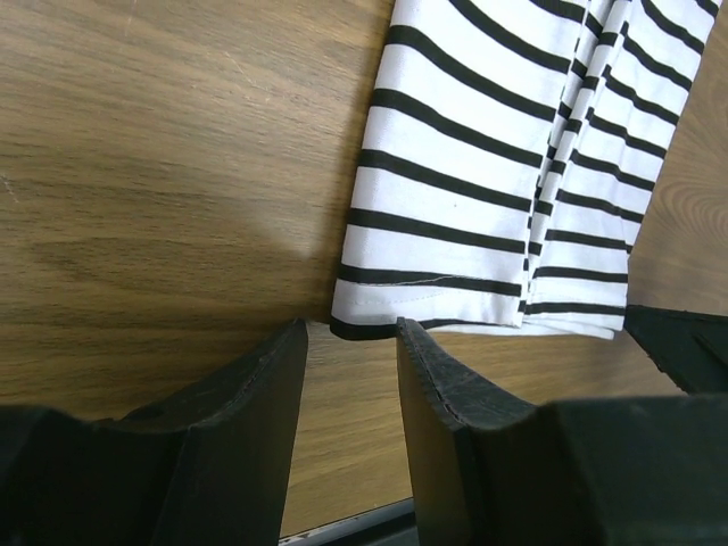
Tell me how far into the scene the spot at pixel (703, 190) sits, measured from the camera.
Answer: 12.7 inches
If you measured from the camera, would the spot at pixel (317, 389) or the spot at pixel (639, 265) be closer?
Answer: the spot at pixel (317, 389)
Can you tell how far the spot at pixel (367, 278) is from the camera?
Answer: 5.8 inches
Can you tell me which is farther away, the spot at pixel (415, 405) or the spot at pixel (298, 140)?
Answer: the spot at pixel (298, 140)
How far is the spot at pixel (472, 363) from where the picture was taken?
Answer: 8.6 inches
